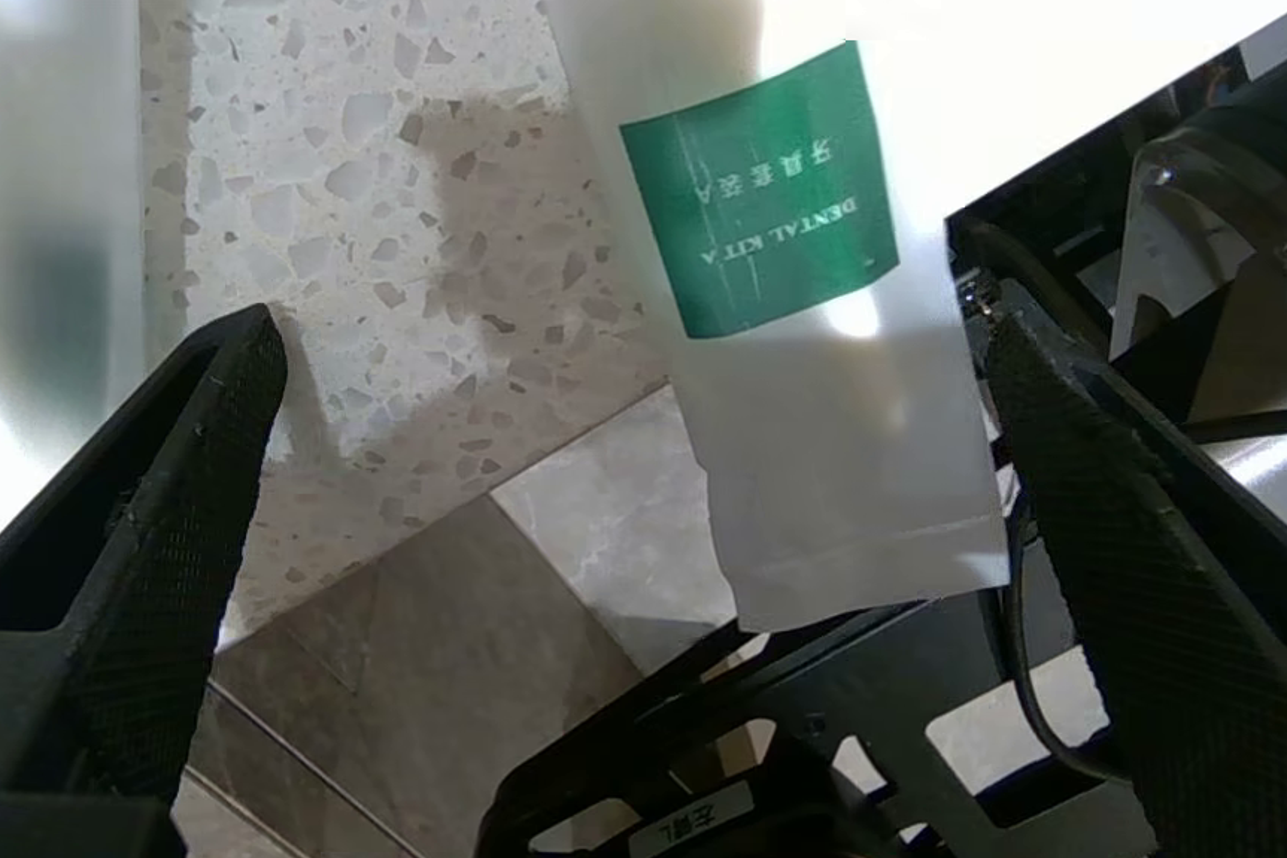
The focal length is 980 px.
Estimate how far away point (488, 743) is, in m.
0.866
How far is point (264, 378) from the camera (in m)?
0.118
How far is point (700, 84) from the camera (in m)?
0.104
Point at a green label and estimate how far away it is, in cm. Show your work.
Location: (755, 164)
Opposite edges: (654, 235), (880, 157)
Size in the image = sqrt((880 - 654)^2 + (235 - 157)^2) = 239 px
Actual size ≈ 2.7 cm
Distance from the camera = focal length * actual size / size in the image = 980 * 2.7 / 239 = 11.1 cm
